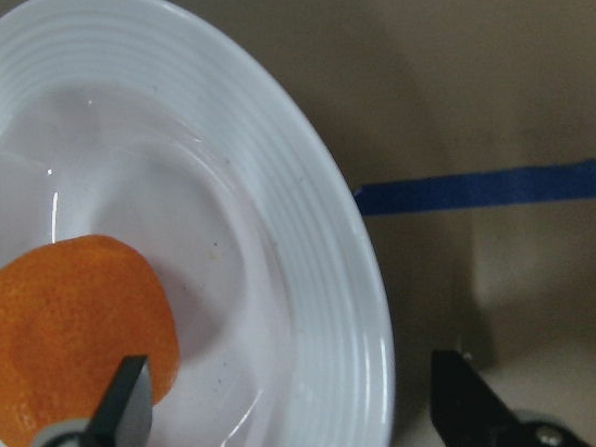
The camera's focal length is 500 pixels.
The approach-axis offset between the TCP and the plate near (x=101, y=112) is 1.4 in.
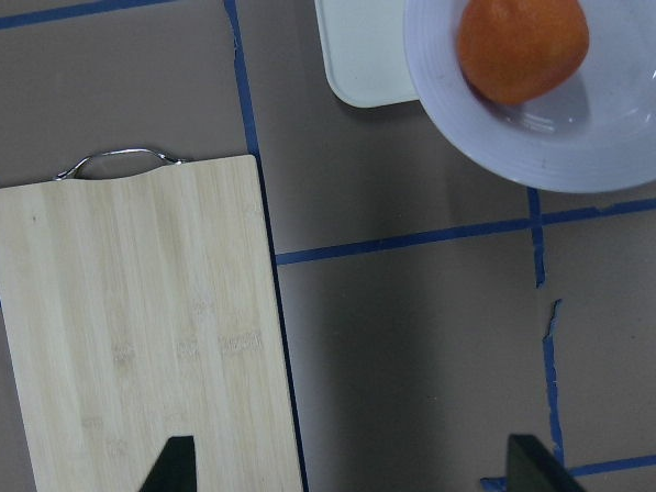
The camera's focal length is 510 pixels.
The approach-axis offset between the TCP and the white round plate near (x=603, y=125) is 9.4 in.
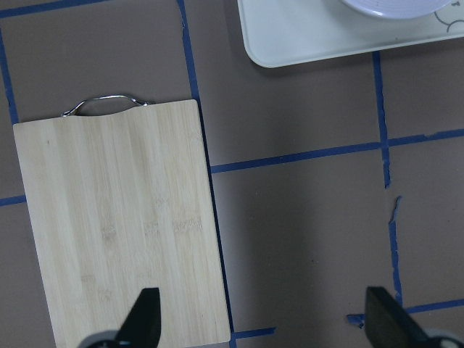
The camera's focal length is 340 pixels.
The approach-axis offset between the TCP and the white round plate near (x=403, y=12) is 11.2 in.
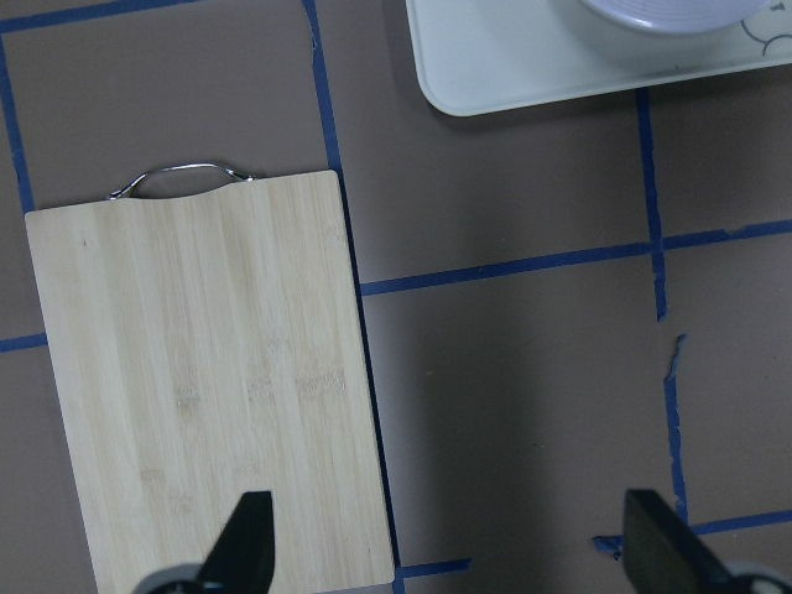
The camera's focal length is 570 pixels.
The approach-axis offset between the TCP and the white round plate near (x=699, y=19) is 11.1 in.
